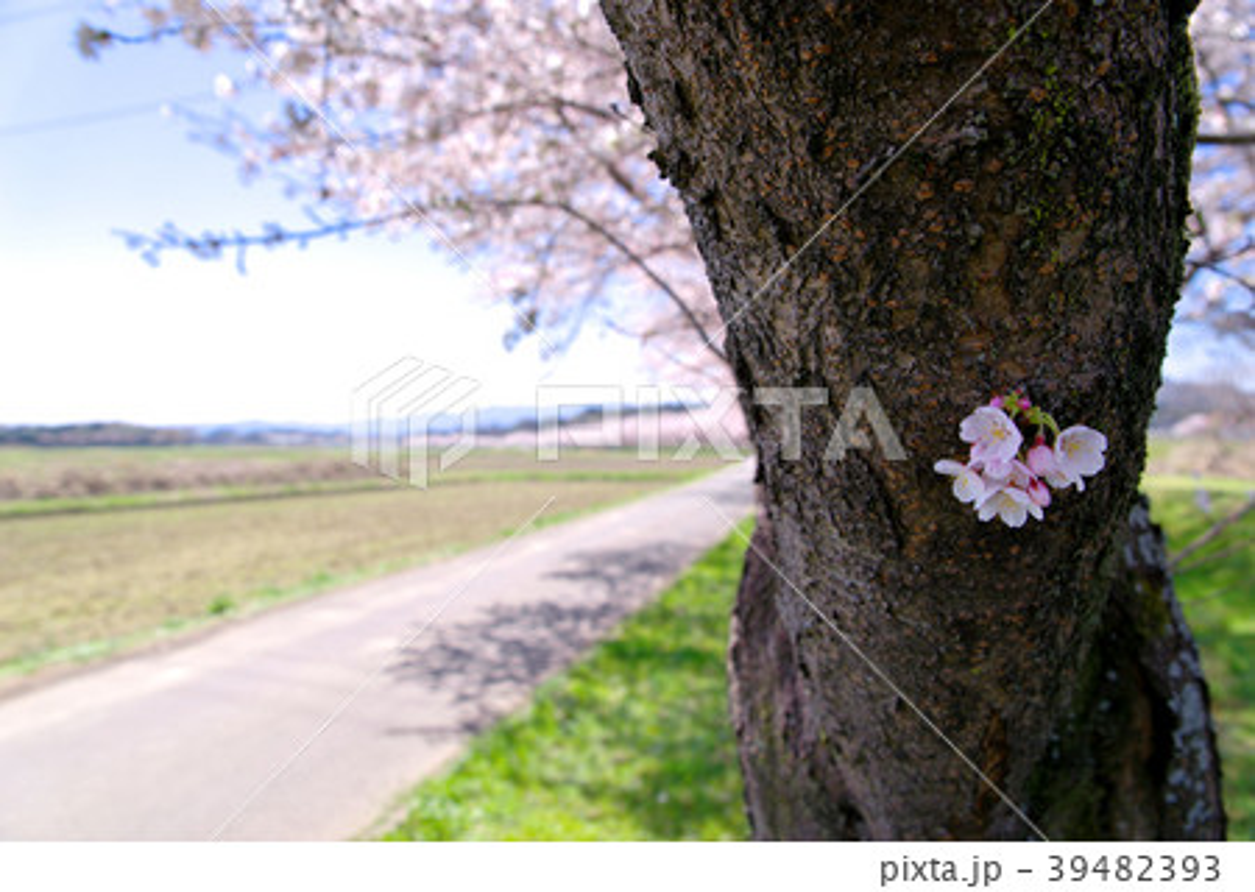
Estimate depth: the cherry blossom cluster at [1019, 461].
Roughly 42.4 centimeters.
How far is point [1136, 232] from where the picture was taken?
Roughly 43.2 centimeters.
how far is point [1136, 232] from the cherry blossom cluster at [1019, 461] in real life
Roughly 13.5 centimeters.
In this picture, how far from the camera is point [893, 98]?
Roughly 40.9 centimeters.
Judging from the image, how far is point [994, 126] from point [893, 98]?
Roughly 5.1 centimeters.
